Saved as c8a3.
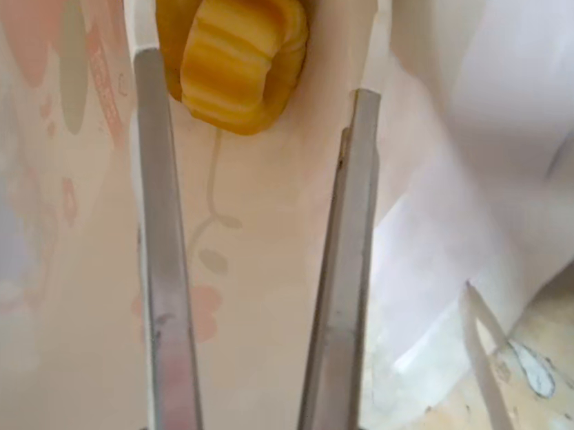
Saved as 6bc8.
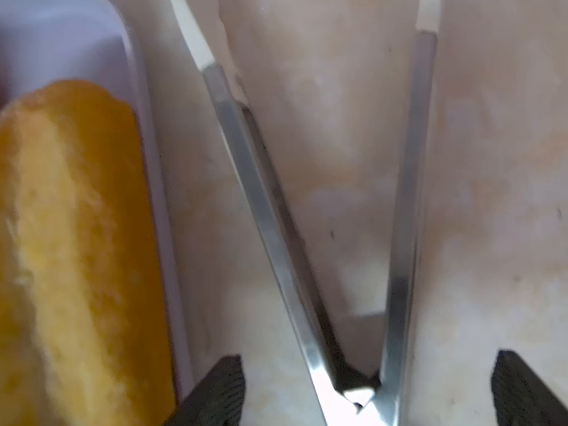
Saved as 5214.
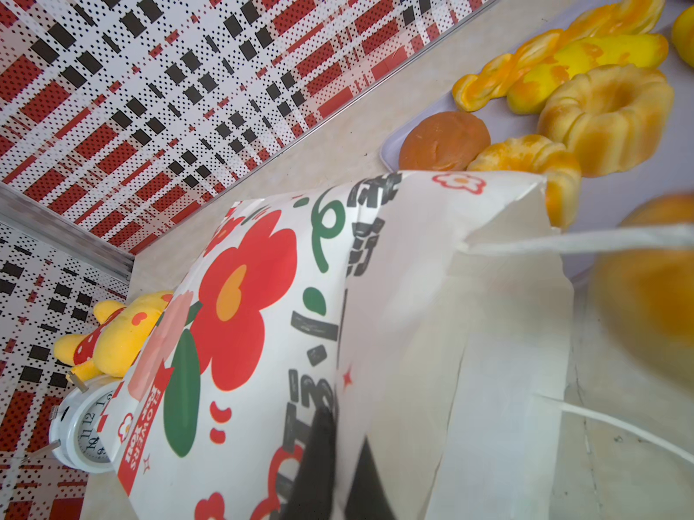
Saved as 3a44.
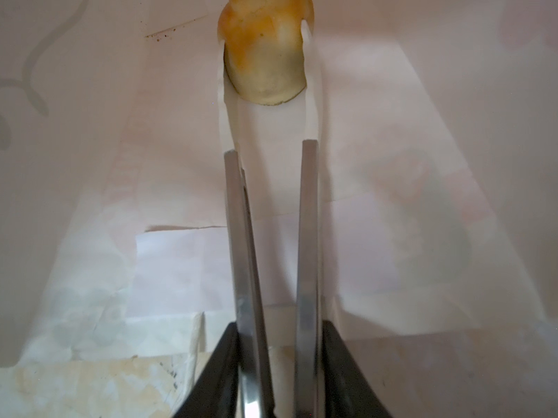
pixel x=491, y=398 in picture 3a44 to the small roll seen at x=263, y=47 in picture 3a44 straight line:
19 cm
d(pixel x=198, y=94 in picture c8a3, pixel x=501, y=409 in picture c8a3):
16 cm
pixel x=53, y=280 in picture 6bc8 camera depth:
11 cm
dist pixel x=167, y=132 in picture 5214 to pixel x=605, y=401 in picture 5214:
62 cm
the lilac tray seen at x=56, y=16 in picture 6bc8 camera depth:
16 cm
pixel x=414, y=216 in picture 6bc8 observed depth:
13 cm
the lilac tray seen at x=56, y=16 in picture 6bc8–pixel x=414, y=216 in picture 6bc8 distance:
16 cm
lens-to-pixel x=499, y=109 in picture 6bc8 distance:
12 cm
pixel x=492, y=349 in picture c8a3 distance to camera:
15 cm
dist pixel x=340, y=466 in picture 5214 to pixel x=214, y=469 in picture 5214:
7 cm
